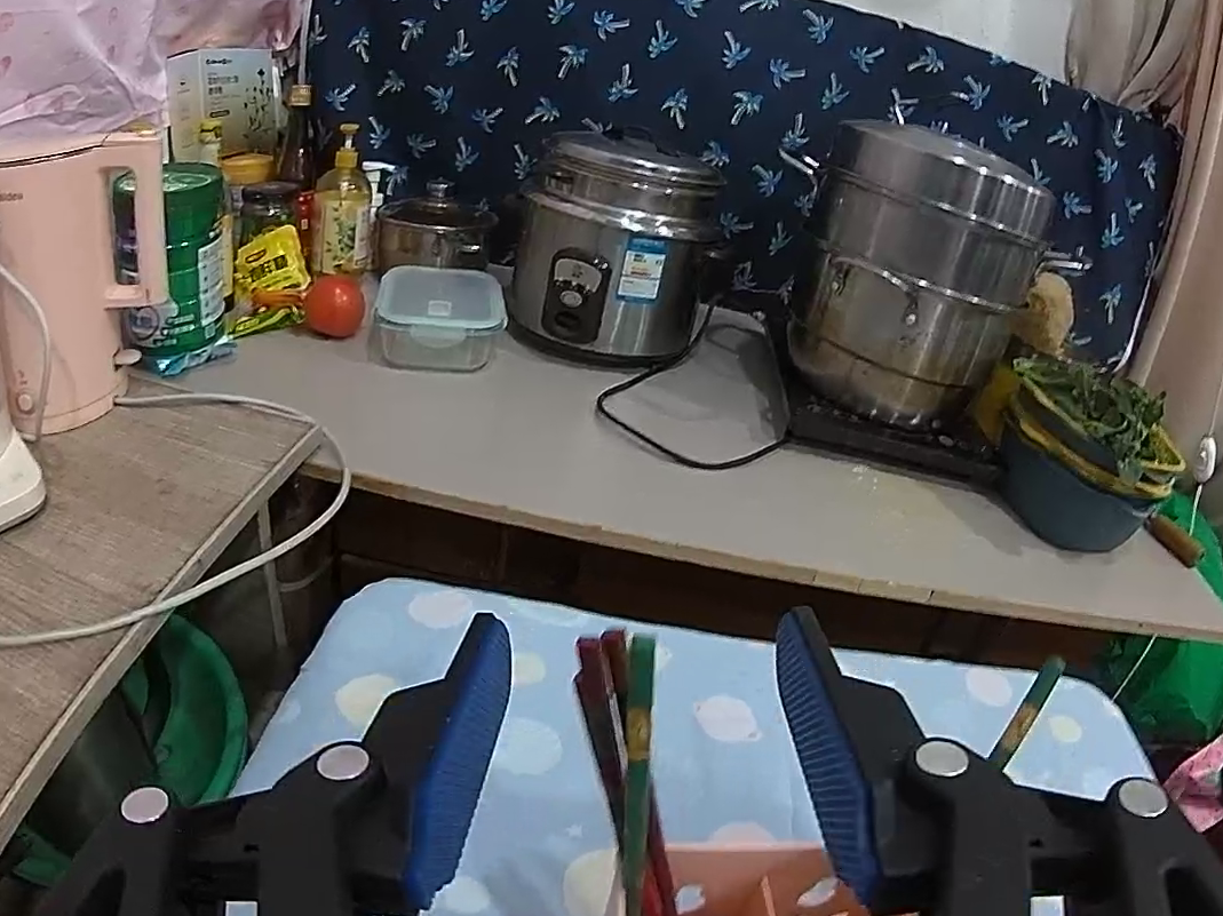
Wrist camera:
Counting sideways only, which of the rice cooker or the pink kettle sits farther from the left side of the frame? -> the rice cooker
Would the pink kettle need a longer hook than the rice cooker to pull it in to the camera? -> no
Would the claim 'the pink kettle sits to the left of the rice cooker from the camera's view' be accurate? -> yes
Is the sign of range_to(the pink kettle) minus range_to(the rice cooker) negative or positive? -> negative
